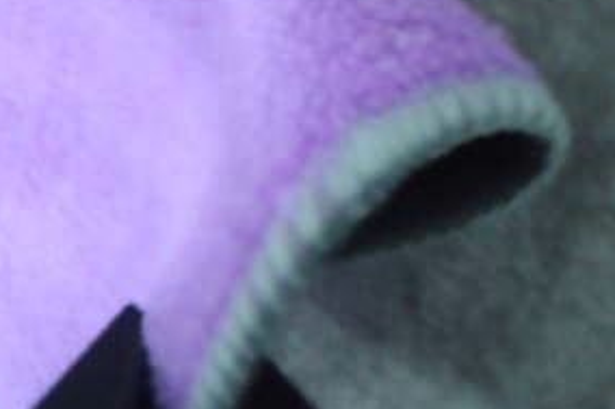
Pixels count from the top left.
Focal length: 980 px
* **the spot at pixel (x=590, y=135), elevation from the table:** 0 millimetres.
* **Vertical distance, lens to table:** 114 millimetres.
